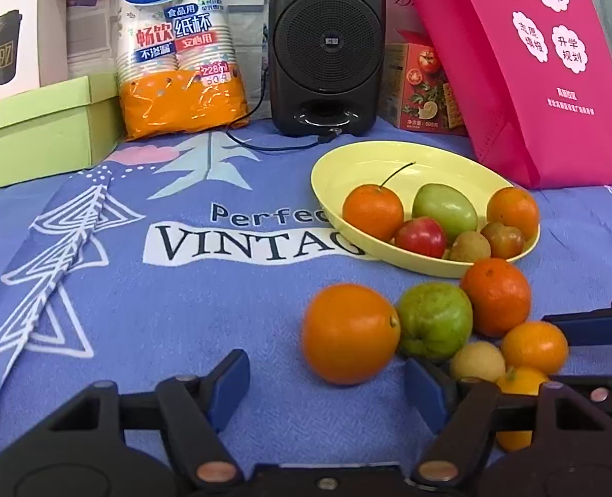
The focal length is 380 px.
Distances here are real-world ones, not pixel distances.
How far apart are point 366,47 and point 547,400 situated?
0.387 m

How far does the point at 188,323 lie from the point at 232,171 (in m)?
0.172

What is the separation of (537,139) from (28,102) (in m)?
0.505

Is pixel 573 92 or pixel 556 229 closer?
pixel 556 229

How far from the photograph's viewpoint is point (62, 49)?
353mm

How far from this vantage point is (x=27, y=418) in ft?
0.382

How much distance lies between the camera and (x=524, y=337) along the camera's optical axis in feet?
0.485

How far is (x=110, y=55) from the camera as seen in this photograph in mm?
405

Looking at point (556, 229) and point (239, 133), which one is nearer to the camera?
point (556, 229)

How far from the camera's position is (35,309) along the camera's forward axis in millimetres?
163

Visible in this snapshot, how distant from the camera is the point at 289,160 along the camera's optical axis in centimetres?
35.0

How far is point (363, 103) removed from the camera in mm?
401

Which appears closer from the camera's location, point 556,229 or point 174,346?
point 174,346

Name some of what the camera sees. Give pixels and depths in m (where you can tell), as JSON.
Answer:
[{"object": "black speaker", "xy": [327, 37], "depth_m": 0.354}, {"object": "yellow bowl", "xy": [363, 164], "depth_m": 0.336}, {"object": "large orange", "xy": [350, 333], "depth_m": 0.140}, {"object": "pink bag", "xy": [530, 62], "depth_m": 0.337}, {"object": "blue cloth", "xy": [109, 300], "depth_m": 0.182}, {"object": "green box", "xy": [7, 138]}]

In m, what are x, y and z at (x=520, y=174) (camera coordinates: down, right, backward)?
(-0.078, 0.215, -0.333)

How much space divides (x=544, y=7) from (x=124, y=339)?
58.8 centimetres

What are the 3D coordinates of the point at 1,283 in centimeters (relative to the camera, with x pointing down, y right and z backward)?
(1.9, -19.5, -18.2)

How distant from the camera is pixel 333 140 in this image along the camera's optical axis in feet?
1.307
